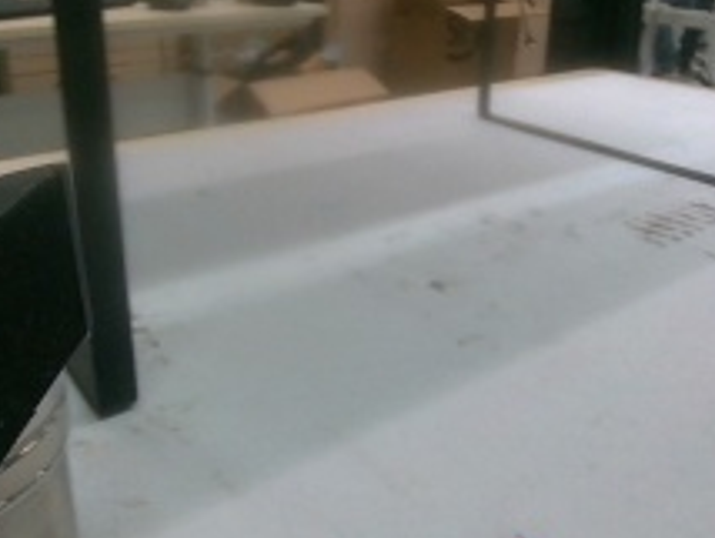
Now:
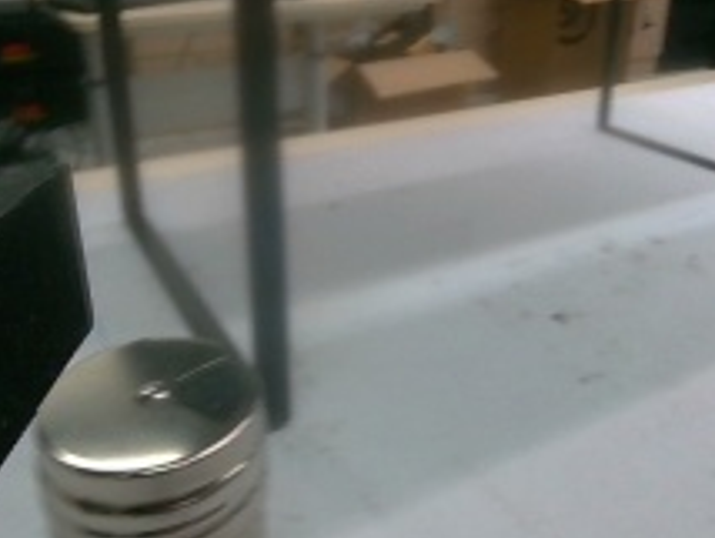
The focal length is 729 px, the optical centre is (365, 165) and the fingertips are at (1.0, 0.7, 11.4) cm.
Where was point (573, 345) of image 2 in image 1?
[451, 310]
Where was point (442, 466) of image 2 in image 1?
[308, 436]
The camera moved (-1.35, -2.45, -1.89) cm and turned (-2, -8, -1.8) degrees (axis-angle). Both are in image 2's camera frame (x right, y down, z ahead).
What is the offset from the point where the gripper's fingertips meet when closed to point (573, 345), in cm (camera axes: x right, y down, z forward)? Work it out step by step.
In image 1: (451, 310)
Lens distortion: small
Without the rotation = (451, 310) rotated by (2, 8, 1.8) degrees = (551, 291)
Disparity in y = 291 − 345 = -54 px
Pixels from centre = 291 − 165 = 126 px
Depth = (focal length × move down − pixels from centre × move ahead) / disparity = (729 × (-2.45) − 126 × (-1.89)) / (-54) = (-1786.05 − (-238.14)) / (-54) = -1547.91 / (-54) = 28.7 cm
Right of the camera = (x − centre x) × depth / focal length = (573 − 365) × 28.7 / 729 = 8.2 cm
Down from the camera = (y − centre y) × depth / focal length = (345 − 165) × 28.7 / 729 = 7.1 cm
From the fingertips = (right, down, depth) − fingertips = (8.2, 7.1, 28.7) − (1.0, 0.7, 11.4) = (7.2, 6.4, 17.3) cm
Between the fingers? no
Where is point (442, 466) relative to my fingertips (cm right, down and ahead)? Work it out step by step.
In image 1: (308, 436)
Lens distortion: small
Without the rotation = (308, 436) rotated by (2, 8, 1.8) degrees = (402, 407)
Disparity in y = 407 − 466 = -59 px
Pixels from centre = 407 − 165 = 242 px
Depth = (focal length × move down − pixels from centre × move ahead) / disparity = (729 × (-2.45) − 242 × (-1.89)) / (-59) = (-1786.05 − (-457.38)) / (-59) = -1328.67 / (-59) = 22.5 cm
Right of the camera = (x − centre x) × depth / focal length = (442 − 365) × 22.5 / 729 = 2.4 cm
Down from the camera = (y − centre y) × depth / focal length = (466 − 165) × 22.5 / 729 = 9.3 cm
From the fingertips = (right, down, depth) − fingertips = (2.4, 9.3, 22.5) − (1.0, 0.7, 11.4) = (1.4, 8.6, 11.1) cm
Between the fingers? no
